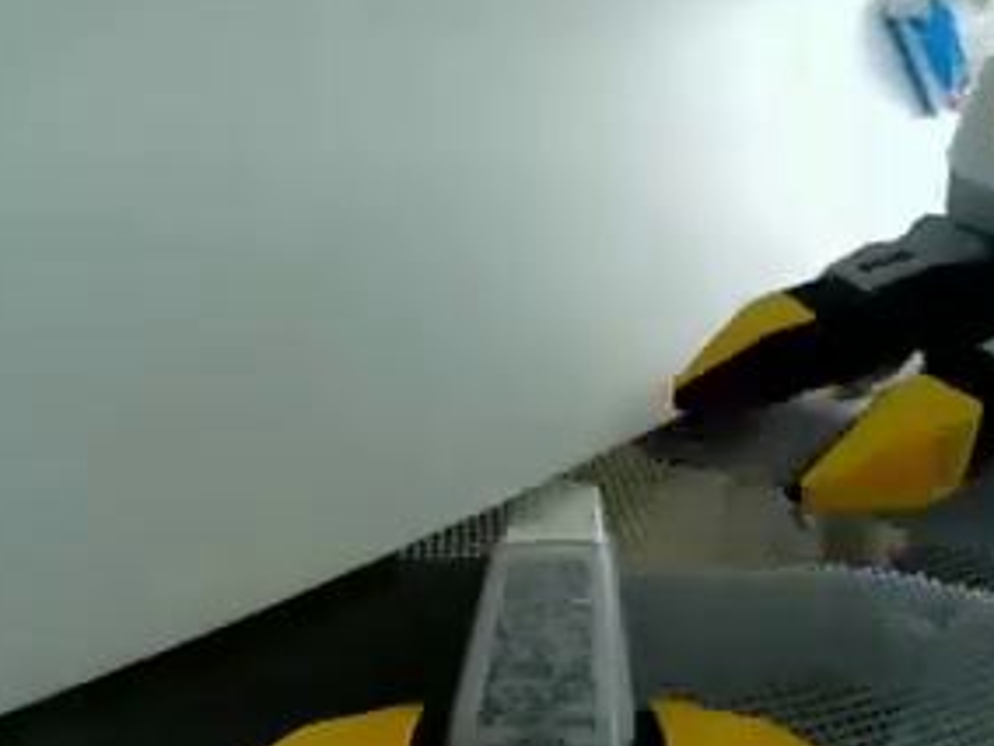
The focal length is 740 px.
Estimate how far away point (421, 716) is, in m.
0.10
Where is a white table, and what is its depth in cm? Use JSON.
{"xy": [85, 92], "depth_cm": 11.4}
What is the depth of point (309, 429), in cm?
14.6
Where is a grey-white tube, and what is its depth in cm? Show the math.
Position in the image: (547, 674)
Edges: (463, 660), (628, 660)
Size in the image = 628 - 463 = 165 px
True size ~ 2.6 cm
Depth = focal length * true size / size in the image = 740 * 2.6 / 165 = 11.7 cm
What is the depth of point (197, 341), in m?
0.13
